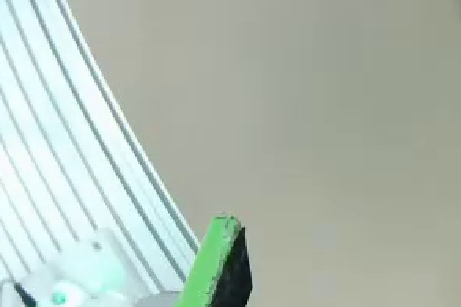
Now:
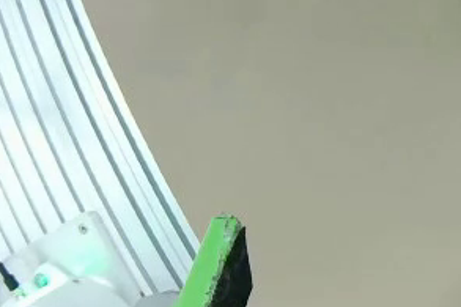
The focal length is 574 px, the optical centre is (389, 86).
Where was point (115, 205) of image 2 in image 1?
[127, 222]
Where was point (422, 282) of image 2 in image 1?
[431, 291]
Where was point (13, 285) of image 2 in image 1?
[31, 304]
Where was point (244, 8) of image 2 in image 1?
[242, 32]
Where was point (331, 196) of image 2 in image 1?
[338, 212]
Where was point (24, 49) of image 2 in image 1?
[27, 72]
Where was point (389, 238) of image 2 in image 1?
[397, 250]
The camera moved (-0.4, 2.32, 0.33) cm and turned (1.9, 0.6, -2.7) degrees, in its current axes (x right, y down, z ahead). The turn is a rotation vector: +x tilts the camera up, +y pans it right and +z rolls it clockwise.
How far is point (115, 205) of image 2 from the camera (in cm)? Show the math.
Match in image 1: (127, 222)
Lens distortion: too large to triangulate
Estimated depth ~ 52.3 cm
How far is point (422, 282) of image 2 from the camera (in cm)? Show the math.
Match in image 1: (431, 291)
Lens distortion: too large to triangulate
Estimated depth ~ 37.6 cm
